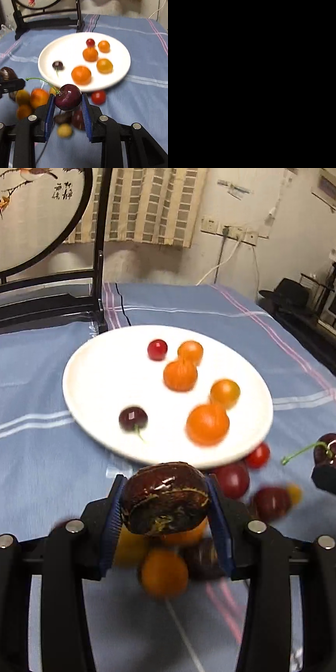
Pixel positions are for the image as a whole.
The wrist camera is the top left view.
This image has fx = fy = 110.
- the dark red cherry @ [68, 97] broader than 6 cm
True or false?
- False
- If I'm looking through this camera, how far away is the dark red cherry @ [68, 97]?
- 10.9 cm
